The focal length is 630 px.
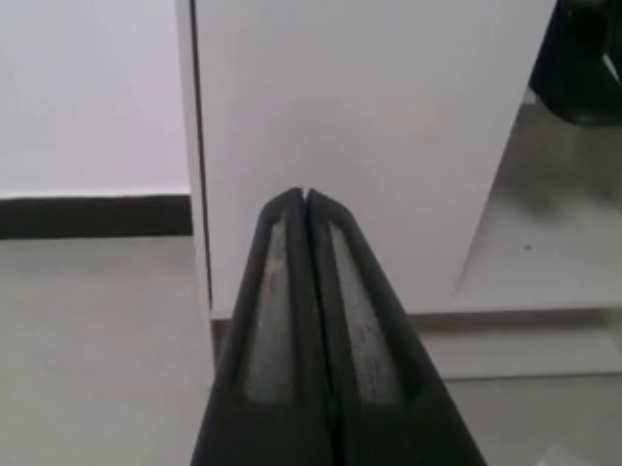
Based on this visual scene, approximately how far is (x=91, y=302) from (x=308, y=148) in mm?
364

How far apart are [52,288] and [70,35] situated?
10.71 inches

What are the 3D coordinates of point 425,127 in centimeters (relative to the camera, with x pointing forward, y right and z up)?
(41.9, 7.3, 6.9)

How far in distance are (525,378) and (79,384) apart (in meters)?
0.450

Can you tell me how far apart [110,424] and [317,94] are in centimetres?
37.6

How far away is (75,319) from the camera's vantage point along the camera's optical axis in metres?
0.644

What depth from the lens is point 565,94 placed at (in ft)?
1.511

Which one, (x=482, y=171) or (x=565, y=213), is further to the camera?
(x=565, y=213)

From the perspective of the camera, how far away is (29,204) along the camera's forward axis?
67.2cm

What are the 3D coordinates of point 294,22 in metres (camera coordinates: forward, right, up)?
(0.355, -0.010, 0.119)

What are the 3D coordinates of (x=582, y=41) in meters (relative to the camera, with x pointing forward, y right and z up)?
(0.502, 0.207, 0.148)

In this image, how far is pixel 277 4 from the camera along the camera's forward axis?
34.6 cm

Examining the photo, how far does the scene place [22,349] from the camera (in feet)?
2.014

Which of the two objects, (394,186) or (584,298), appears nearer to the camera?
(394,186)

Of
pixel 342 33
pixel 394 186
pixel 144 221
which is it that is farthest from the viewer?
pixel 144 221

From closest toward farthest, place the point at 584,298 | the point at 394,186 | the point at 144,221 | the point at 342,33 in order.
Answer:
the point at 342,33
the point at 394,186
the point at 584,298
the point at 144,221

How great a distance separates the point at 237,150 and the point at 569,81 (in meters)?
0.249

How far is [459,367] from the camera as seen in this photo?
650mm

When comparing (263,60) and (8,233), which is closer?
(263,60)

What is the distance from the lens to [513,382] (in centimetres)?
65.8

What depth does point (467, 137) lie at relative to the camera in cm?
42.9

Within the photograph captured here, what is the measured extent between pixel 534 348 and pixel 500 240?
0.451 ft

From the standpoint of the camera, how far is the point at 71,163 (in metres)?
0.654
